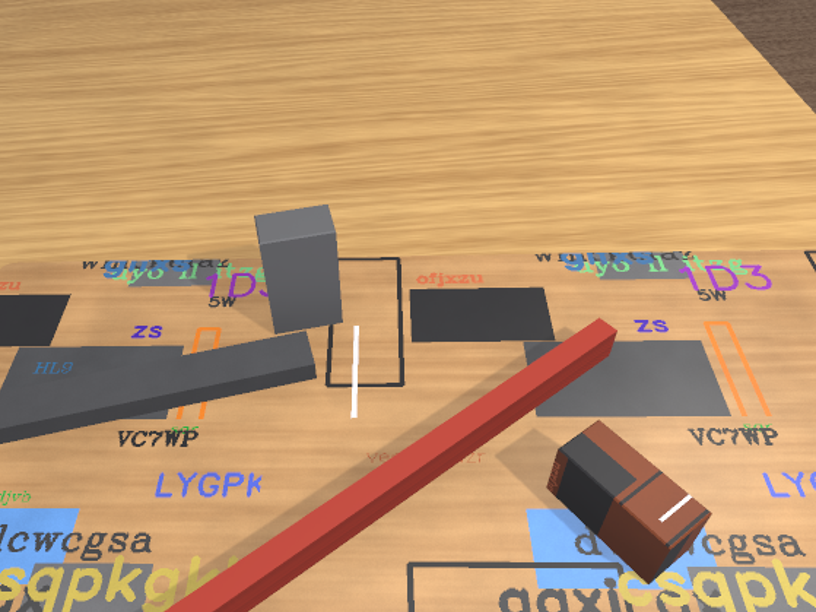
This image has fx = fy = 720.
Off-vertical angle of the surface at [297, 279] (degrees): 0°
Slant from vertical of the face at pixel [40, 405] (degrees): 90°
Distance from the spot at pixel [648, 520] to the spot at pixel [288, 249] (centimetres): 21.5 centimetres
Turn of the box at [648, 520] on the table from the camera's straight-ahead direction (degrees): 40°
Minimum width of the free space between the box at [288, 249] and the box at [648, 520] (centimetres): 15.2 centimetres
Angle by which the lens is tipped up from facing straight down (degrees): 45°
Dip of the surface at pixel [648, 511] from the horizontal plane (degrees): 0°
